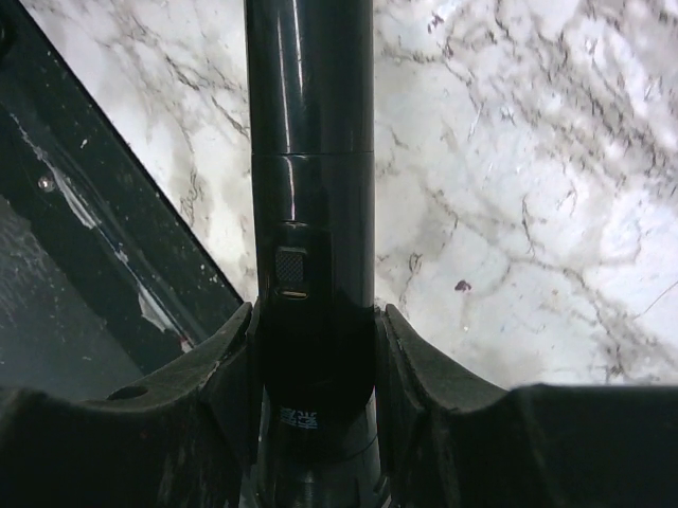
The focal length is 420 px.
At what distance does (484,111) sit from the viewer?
228mm

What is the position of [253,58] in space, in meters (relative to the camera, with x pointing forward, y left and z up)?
(0.110, 0.024, 0.053)

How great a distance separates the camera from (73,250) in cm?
33.6

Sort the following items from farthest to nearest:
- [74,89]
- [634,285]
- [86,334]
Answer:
[86,334] → [74,89] → [634,285]

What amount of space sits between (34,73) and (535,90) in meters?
0.340

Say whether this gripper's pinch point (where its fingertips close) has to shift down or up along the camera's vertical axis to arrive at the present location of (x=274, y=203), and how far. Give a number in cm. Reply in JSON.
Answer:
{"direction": "up", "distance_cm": 3.4}

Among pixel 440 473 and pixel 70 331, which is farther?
pixel 70 331

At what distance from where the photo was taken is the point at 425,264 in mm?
263

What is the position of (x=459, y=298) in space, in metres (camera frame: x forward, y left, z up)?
(0.264, -0.074, -0.027)

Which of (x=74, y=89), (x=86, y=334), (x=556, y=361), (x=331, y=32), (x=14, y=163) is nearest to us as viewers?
(x=331, y=32)

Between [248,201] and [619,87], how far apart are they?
0.733 feet

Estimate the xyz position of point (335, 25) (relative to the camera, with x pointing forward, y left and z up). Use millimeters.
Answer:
(104, 2, 58)

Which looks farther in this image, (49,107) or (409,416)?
(49,107)

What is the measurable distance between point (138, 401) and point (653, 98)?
257 millimetres

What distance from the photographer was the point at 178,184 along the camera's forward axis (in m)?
0.294

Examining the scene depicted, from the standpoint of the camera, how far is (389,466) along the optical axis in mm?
97

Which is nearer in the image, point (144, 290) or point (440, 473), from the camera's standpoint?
point (440, 473)

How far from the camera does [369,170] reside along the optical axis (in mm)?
119

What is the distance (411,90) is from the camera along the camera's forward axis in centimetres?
23.5

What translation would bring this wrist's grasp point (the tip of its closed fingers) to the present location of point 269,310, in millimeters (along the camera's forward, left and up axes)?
(-26, 16, 4)

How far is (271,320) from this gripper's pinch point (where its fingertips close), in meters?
0.030

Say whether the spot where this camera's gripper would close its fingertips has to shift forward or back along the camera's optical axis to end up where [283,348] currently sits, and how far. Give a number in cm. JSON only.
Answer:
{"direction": "back", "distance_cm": 2.6}

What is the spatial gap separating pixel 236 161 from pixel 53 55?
15.7 centimetres

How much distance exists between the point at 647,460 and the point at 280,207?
0.097 m

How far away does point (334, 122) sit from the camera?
0.108 meters

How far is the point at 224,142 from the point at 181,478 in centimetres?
24.6

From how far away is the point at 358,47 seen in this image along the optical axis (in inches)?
4.28
